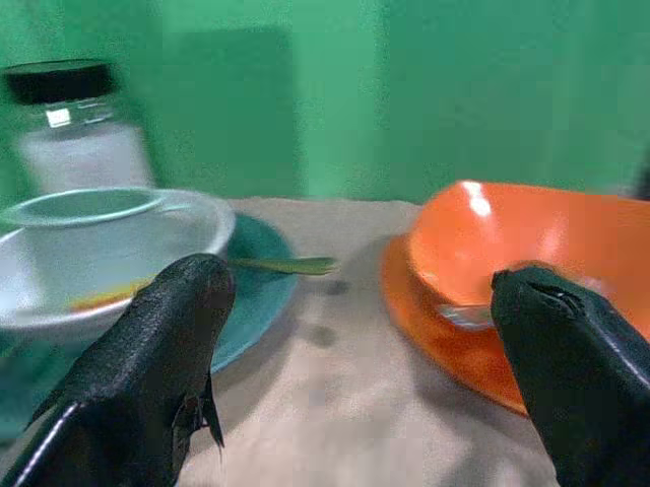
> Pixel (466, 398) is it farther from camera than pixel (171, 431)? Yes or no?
yes
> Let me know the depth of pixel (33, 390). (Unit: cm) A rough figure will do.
22 centimeters
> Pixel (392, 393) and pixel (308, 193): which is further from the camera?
pixel (308, 193)
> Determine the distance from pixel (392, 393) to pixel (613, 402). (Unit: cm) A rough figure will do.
19 centimeters
